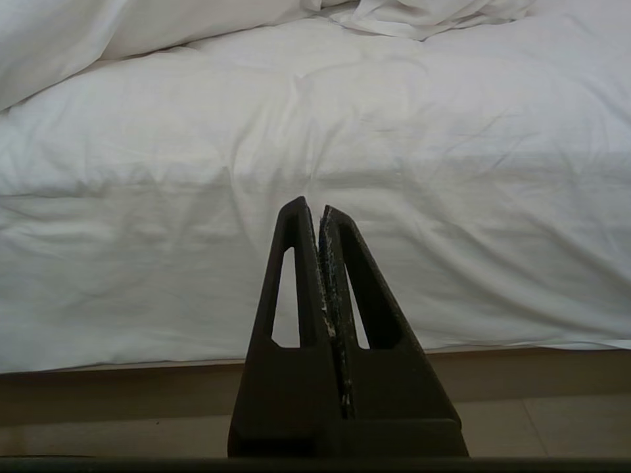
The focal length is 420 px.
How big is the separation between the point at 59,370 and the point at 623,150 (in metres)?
0.583

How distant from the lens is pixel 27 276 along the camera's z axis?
383 mm

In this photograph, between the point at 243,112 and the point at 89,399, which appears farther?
the point at 89,399

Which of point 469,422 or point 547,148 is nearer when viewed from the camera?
point 547,148

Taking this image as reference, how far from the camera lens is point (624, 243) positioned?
15.61 inches

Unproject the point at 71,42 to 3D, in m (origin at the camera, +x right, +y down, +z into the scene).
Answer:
(-0.214, -0.170, 0.357)

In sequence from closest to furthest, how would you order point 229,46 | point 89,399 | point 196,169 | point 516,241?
point 196,169 < point 516,241 < point 229,46 < point 89,399

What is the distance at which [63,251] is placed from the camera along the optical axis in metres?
0.371

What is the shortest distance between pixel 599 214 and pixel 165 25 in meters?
0.438

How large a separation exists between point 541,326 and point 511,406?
35.2 cm

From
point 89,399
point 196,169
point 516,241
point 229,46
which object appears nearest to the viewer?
point 196,169

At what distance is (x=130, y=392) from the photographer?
720 mm

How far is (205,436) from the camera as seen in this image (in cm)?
70.5

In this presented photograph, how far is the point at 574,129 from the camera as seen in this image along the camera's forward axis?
37.2cm

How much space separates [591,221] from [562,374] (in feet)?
1.596

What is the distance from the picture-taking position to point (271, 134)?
0.359 meters

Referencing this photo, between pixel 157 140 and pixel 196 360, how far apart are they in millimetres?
242

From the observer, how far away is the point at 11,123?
0.347m

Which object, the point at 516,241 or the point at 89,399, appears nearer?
the point at 516,241

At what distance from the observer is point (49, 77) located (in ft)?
1.172

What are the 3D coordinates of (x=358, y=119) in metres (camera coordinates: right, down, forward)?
(0.035, -0.098, 0.361)

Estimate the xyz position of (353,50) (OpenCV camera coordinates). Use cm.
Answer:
(4.0, -20.3, 46.9)

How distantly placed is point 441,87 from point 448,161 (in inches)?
3.00
